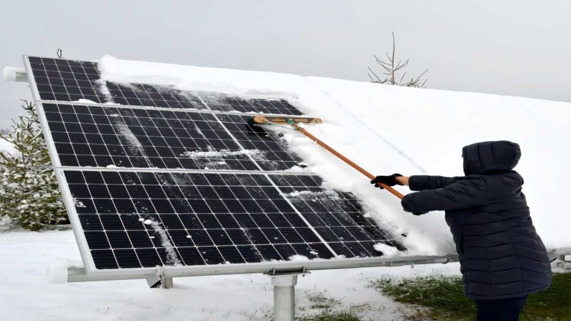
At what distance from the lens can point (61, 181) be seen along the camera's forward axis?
448 centimetres

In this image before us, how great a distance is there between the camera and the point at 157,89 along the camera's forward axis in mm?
6948

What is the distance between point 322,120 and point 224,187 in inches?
95.0

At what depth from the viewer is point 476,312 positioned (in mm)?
6697

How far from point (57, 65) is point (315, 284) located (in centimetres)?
475

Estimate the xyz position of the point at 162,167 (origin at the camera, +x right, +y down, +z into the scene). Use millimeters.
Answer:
(-1171, 67, 5127)

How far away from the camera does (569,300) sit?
7268mm

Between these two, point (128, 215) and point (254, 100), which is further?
point (254, 100)

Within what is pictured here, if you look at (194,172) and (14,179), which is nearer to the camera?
(194,172)

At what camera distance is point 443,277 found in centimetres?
871

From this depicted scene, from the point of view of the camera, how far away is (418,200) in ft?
14.6

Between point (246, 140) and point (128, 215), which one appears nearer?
point (128, 215)

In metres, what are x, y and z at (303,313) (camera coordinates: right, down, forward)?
(0.22, 1.89, 6.68)

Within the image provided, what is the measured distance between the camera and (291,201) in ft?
16.8

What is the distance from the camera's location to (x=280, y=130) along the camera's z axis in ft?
21.5

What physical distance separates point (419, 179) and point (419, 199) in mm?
570

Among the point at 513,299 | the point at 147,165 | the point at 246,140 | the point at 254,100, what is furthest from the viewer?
the point at 254,100

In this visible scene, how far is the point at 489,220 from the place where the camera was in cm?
425

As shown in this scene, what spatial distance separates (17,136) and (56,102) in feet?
26.2

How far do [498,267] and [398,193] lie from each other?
1326 millimetres

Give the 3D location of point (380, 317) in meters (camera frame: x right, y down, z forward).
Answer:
(1.15, 1.91, 6.61)

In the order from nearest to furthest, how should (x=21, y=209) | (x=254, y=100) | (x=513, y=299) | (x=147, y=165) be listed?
(x=513, y=299) → (x=147, y=165) → (x=254, y=100) → (x=21, y=209)

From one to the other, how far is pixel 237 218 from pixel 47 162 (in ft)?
32.8
